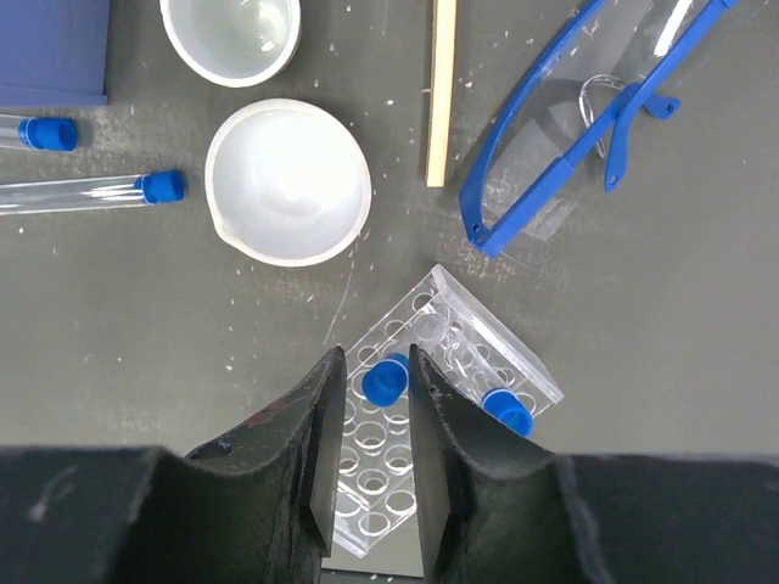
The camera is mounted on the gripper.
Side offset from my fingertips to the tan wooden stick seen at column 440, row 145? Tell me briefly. For the tan wooden stick seen at column 440, row 145: 24mm right.
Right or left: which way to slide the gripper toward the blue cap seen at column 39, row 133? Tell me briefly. Pretty sure it's left.
